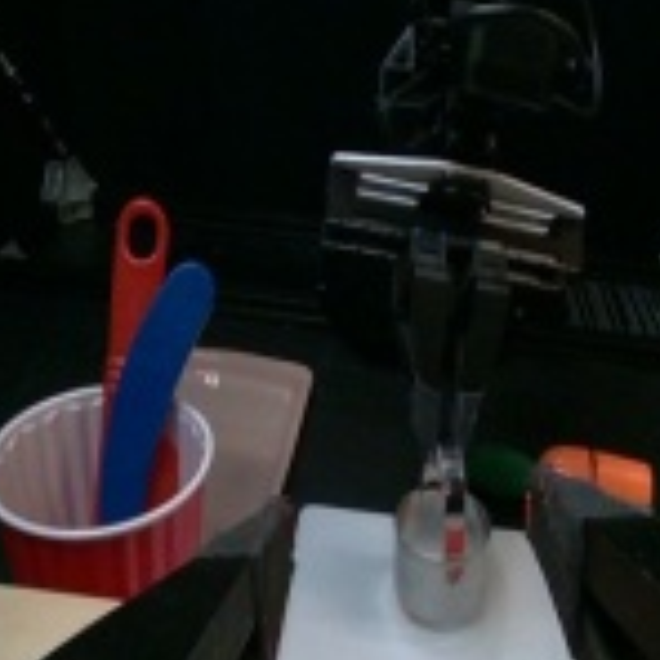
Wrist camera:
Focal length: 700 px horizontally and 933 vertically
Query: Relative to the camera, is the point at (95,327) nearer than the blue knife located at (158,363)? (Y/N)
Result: N.
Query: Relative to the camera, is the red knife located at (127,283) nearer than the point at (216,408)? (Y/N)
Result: Y.
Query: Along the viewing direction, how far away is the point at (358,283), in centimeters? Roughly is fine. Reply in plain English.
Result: The point at (358,283) appears at a camera distance of 64 centimeters.
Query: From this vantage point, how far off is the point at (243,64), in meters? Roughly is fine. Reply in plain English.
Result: From where the picture was taken, the point at (243,64) is about 0.84 meters away.
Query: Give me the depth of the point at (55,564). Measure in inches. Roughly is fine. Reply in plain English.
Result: Seen from the camera, the point at (55,564) lies at a depth of 11 inches.
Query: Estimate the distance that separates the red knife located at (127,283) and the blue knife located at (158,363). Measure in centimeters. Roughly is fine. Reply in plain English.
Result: The estimated distance from the blue knife located at (158,363) to the red knife located at (127,283) is 3 centimeters.
